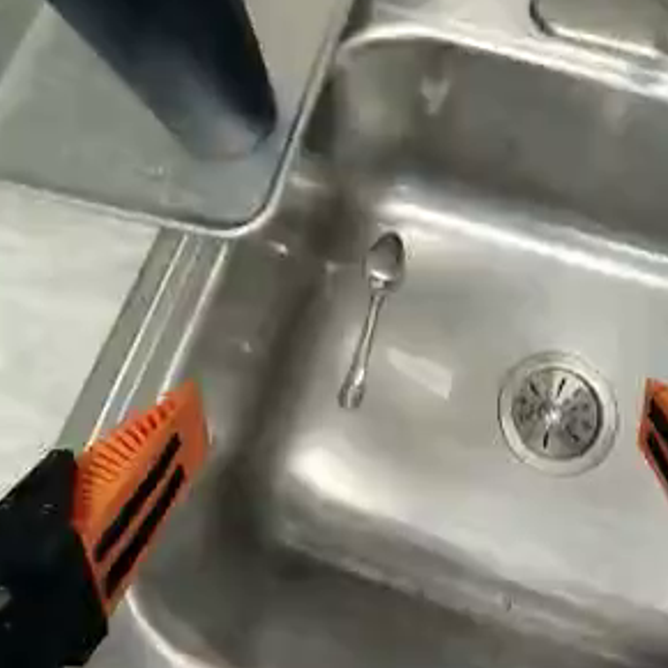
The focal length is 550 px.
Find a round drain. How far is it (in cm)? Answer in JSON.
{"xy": [558, 413], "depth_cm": 52.5}
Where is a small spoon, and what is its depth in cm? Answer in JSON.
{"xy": [376, 291], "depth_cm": 54.4}
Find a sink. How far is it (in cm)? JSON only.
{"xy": [648, 330], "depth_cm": 54.2}
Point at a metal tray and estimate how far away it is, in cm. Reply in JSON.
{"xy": [77, 116], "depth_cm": 36.0}
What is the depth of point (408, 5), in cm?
39.9
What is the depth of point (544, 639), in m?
0.439
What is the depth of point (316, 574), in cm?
44.7
